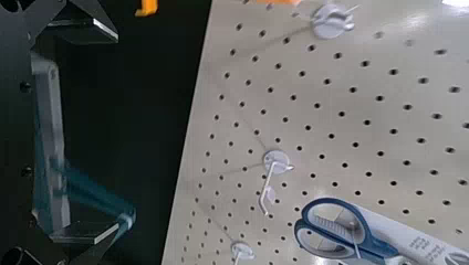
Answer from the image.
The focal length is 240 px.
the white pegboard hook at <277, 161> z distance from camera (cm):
31.3
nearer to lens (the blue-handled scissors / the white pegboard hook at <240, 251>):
blue-handled scissors
